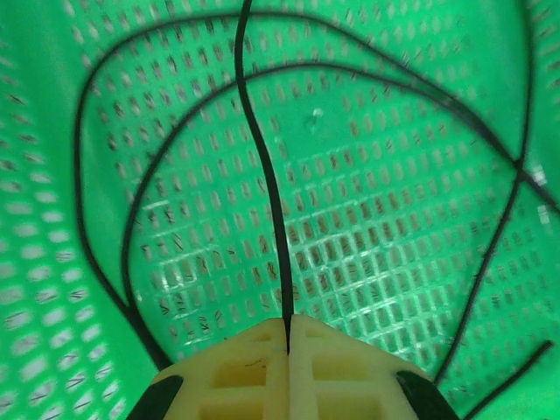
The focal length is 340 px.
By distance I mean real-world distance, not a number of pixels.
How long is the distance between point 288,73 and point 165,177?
0.220 ft

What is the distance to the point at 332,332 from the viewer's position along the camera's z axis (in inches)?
3.15

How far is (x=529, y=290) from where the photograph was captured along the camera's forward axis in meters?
0.153

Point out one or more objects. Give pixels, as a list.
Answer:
- black cable (271, 175)

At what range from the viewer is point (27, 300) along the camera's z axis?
0.099 metres

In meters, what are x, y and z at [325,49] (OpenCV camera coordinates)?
(0.018, -0.069, 0.145)

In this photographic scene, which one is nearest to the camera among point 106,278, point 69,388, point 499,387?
point 69,388

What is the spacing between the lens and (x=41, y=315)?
10.2 cm

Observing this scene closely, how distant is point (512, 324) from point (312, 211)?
105mm

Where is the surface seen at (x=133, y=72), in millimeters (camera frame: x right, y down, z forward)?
(-60, -56, 137)

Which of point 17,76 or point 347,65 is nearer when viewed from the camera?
point 17,76

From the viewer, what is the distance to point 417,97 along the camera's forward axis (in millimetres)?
149

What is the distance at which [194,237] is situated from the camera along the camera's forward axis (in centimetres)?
13.9

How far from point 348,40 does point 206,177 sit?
8.5 cm

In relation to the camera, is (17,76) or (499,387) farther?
(499,387)

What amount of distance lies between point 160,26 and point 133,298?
110mm

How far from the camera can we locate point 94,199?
0.130 metres

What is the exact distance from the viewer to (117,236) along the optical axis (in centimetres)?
13.2
